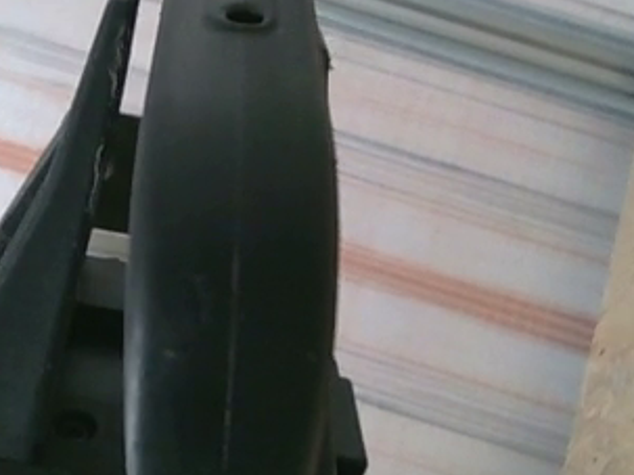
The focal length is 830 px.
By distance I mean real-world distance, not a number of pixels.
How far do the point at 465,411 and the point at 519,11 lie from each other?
375mm

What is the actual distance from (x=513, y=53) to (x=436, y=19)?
0.266ft

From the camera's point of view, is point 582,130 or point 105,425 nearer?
point 105,425

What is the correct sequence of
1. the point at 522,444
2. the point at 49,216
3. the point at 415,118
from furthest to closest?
the point at 415,118 > the point at 522,444 > the point at 49,216

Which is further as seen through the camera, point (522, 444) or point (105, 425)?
point (522, 444)

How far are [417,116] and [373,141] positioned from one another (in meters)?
0.050

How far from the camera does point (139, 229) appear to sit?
0.195 feet

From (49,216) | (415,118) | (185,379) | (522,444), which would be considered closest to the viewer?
(185,379)

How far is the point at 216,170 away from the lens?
0.060 metres

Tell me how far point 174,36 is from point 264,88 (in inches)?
0.46

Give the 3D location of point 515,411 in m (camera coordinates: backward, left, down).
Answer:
(-0.770, -0.178, 0.158)

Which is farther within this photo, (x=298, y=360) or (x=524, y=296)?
(x=524, y=296)

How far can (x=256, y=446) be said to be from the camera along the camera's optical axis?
0.201ft

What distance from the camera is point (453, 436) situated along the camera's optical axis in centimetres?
75.7

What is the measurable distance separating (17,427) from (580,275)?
733 millimetres

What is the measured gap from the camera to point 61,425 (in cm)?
13.9

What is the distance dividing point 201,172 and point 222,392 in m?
0.016

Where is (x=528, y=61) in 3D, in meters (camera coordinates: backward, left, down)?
(-0.831, -0.200, -0.168)

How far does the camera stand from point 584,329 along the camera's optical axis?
0.795 meters

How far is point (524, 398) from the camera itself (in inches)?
30.44

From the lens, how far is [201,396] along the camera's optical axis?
5.9cm

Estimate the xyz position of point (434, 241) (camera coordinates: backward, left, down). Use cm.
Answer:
(-79.2, -10.7, 0.5)

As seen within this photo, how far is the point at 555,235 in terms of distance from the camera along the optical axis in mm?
810
